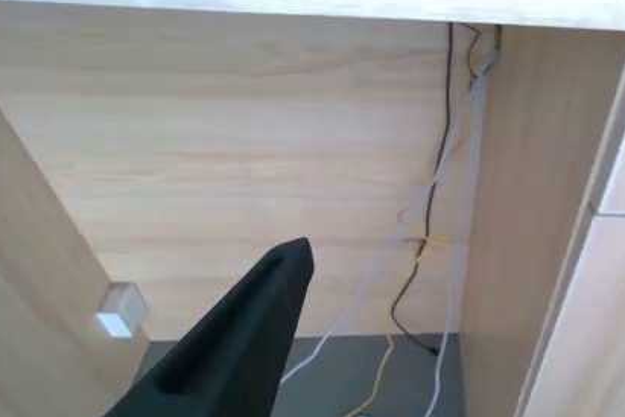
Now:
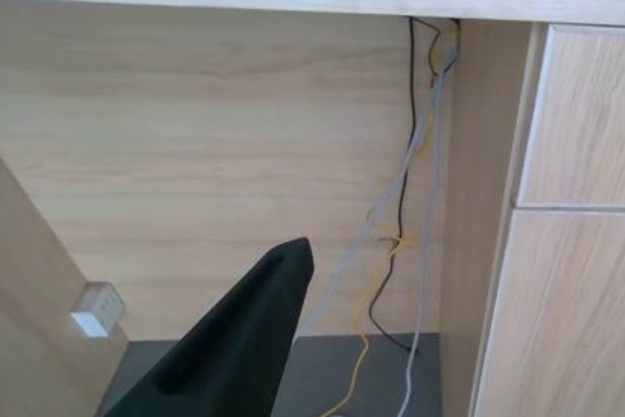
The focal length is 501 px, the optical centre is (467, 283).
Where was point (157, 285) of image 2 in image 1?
[181, 285]
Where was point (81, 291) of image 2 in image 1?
[105, 291]
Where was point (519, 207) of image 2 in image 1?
[600, 214]
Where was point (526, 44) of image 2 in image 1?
out of view
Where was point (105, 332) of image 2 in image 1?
[129, 332]
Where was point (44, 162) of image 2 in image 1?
[75, 162]
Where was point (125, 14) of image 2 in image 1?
[165, 14]
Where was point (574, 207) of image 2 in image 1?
out of view
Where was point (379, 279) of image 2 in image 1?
[404, 279]
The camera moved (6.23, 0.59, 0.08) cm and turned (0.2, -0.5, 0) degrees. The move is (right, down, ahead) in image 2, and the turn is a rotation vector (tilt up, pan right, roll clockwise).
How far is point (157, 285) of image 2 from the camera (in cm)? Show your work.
Match in image 1: (181, 285)
Lens distortion: small
Corrected for the turn = (181, 285) rotated by (-0.2, 0.5, 0) degrees = (187, 287)
Disparity in x = 187 - 157 = 30 px
Pixels from centre = 187 - 467 = -280 px
Depth = (focal length * move right - pixels from centre * move ahead) / disparity = (501 * 6.23 - (-280) * 0.08) / 30 = (3121.23 - (-22.4)) / 30 = 3143.63 / 30 = 104.8 cm
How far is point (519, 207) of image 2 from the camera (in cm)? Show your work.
Match in image 1: (600, 214)
Lens distortion: small
Corrected for the turn = (600, 214) rotated by (-0.2, 0.5, 0) degrees = (605, 216)
Disparity in x = 605 - 519 = 86 px
Pixels from centre = 605 - 467 = 138 px
Depth = (focal length * move right - pixels from centre * move ahead) / disparity = (501 * 6.23 - 138 * 0.08) / 86 = (3121.23 - 11.04) / 86 = 3110.19 / 86 = 36.2 cm
